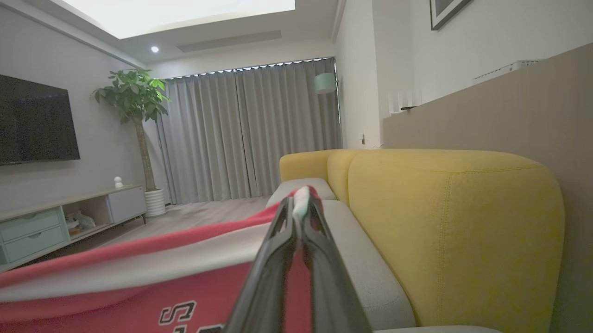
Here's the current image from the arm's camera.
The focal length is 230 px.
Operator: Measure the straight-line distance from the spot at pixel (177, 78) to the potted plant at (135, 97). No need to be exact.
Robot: Around 1.0m.
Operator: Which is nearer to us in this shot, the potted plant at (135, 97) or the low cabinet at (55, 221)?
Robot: It's the low cabinet.
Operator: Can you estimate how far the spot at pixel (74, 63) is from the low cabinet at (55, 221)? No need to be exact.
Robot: approx 1.8m
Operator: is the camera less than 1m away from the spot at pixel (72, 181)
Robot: nope
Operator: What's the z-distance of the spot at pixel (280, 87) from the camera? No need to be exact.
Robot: 3.6m from the camera.
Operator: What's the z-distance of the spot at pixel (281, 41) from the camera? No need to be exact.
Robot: Its depth is about 3.4m.
